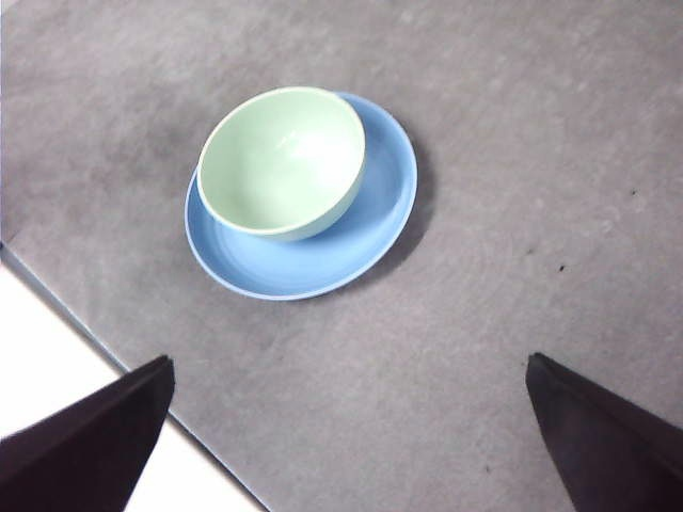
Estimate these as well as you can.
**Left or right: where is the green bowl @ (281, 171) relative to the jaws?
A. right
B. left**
B

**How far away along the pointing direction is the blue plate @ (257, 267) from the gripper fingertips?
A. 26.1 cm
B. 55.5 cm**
A

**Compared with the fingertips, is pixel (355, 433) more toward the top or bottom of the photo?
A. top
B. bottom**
B

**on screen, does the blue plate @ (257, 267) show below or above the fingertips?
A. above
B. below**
A

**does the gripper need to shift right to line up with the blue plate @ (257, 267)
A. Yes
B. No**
B

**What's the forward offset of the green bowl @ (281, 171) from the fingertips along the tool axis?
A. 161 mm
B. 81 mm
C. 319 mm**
C

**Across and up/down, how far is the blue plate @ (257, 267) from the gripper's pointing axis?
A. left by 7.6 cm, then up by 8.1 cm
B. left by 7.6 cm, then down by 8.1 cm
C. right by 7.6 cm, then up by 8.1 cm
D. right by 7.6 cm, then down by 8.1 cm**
B

